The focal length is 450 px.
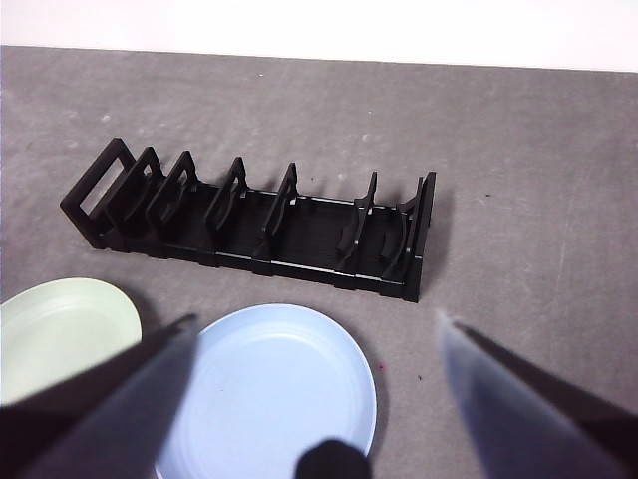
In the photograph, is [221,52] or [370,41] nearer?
[370,41]

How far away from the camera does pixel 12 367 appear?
467 mm

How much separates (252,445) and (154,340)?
0.339 metres

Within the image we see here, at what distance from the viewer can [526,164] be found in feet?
1.917

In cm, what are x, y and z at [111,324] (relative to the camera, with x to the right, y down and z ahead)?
(-23.3, 9.4, 48.8)

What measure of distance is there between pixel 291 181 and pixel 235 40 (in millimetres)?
414

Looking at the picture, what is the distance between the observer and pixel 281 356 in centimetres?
45.1

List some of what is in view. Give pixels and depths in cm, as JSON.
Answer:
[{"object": "small rounded black knob", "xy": [334, 462], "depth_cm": 38.7}]

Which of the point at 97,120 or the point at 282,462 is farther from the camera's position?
the point at 97,120

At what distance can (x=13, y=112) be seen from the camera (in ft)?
2.496

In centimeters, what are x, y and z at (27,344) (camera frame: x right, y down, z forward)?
(-32.0, 11.4, 48.1)

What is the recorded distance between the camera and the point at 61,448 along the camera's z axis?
6.5cm

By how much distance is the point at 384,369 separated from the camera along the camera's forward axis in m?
0.435

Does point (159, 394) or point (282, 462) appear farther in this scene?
point (282, 462)

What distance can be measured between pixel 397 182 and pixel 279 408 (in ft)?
1.043

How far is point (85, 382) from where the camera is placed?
8.7 centimetres

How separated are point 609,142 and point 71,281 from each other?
68.5cm

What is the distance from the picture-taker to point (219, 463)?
0.395 metres
